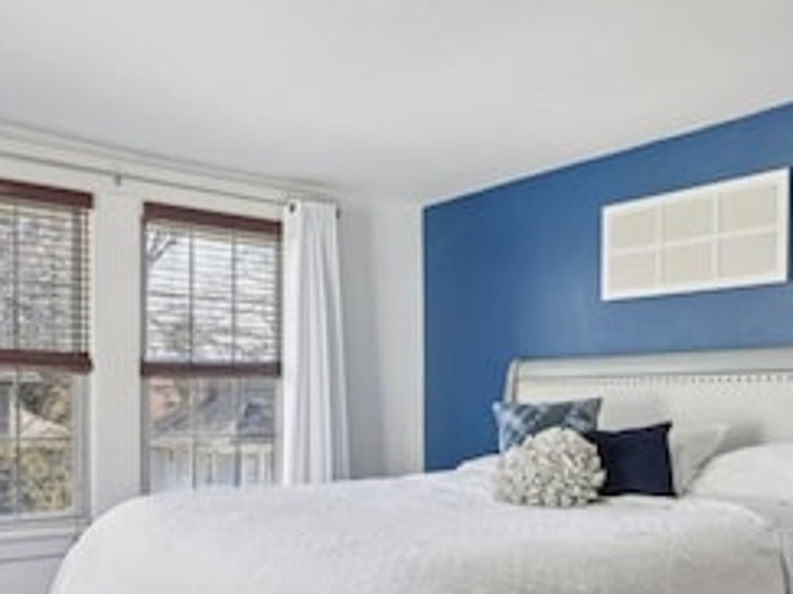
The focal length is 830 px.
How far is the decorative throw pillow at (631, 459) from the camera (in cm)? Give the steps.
Edge pixels: (585, 436), (670, 436)
True size: about 31.3 cm
Size in the image = 670 - 585 = 85 px
Distance from the camera = focal length * true size / size in the image = 830 * 31.3 / 85 = 305.6 cm
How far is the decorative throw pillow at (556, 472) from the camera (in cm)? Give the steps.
Edge pixels: (493, 474), (605, 474)
True size: about 39.3 cm
Size in the image = 605 - 493 = 112 px
Distance from the camera = focal length * true size / size in the image = 830 * 39.3 / 112 = 291.2 cm
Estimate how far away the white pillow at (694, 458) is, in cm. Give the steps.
Edge pixels: (680, 425), (680, 495)
True size: about 28.3 cm
Size in the image = 495 - 425 = 70 px
Distance from the camera = focal length * true size / size in the image = 830 * 28.3 / 70 = 335.6 cm
